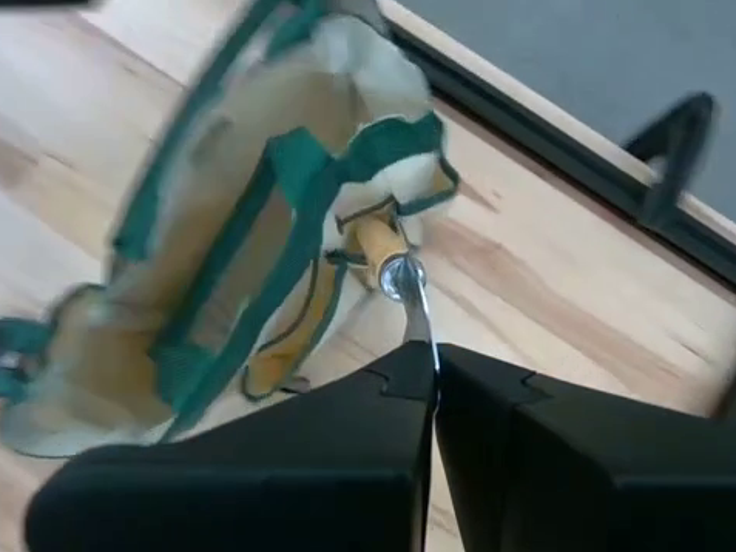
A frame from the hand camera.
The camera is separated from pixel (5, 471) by 31.2cm.
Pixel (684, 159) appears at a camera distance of 30.7cm.
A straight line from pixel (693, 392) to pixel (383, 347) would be 20.8cm long.
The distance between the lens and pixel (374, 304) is 33.0cm.
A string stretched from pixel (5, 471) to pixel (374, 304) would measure 24.6cm.
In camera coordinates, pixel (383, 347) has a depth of 32.7cm.
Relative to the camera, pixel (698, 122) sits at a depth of 30.8cm.
